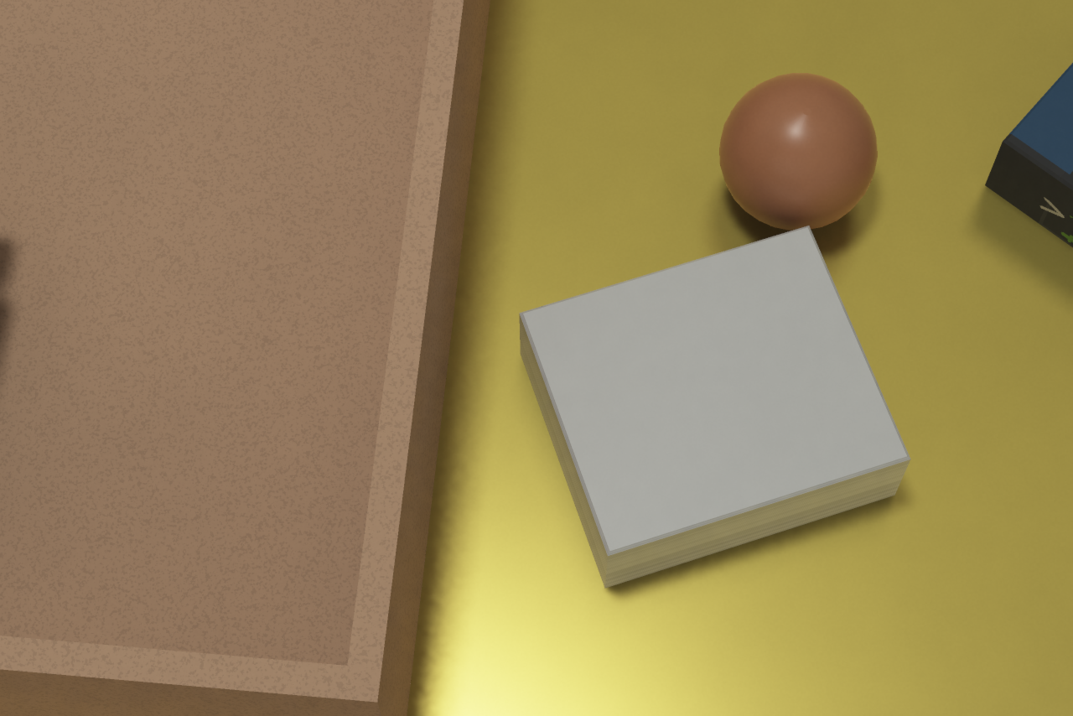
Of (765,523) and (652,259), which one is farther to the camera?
(652,259)

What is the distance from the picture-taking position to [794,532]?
0.55m

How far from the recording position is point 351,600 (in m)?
0.54

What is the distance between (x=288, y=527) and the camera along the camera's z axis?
54.3cm

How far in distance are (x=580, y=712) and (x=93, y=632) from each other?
0.13 meters

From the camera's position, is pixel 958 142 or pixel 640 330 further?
pixel 958 142

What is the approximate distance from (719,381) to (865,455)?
4.1cm

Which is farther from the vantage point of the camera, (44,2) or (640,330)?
(44,2)

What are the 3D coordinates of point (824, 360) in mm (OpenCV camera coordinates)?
(74, 1, 535)

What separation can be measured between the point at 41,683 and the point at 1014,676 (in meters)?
0.24

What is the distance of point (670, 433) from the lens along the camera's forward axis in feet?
1.73

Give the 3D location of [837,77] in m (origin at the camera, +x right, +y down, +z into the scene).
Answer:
(0.087, -0.081, 0.602)

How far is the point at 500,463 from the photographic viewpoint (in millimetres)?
553

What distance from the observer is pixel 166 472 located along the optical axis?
549 millimetres

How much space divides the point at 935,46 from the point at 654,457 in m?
0.17

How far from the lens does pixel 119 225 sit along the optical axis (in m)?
0.58

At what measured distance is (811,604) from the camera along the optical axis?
53.7 cm
